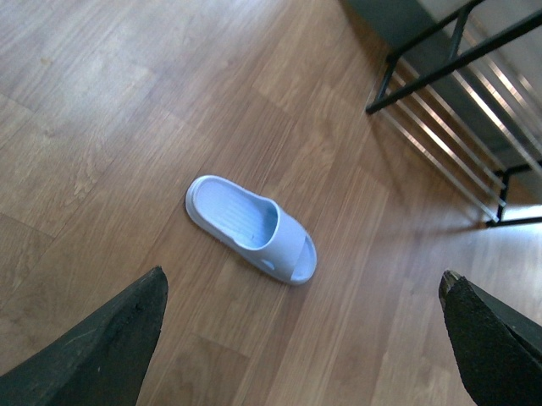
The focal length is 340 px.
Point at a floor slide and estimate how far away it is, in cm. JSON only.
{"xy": [251, 228], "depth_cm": 53.5}
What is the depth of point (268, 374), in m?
0.528
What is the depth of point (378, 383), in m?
0.629
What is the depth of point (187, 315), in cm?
48.4
